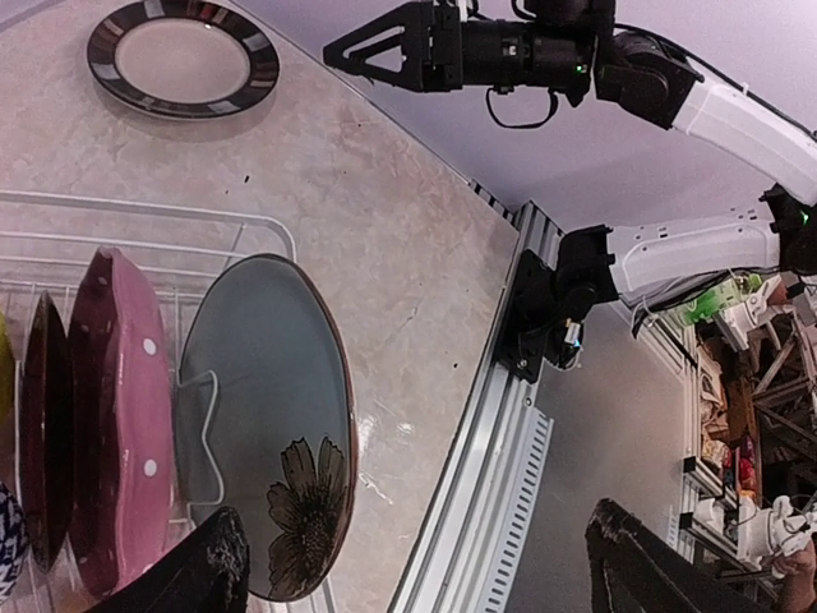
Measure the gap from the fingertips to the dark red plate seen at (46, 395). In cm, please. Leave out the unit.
16.2
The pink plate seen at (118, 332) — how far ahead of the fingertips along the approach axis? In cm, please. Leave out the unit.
6.2
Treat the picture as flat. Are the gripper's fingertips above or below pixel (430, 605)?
above
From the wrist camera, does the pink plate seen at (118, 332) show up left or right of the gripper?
left
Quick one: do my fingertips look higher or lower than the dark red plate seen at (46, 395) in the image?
lower
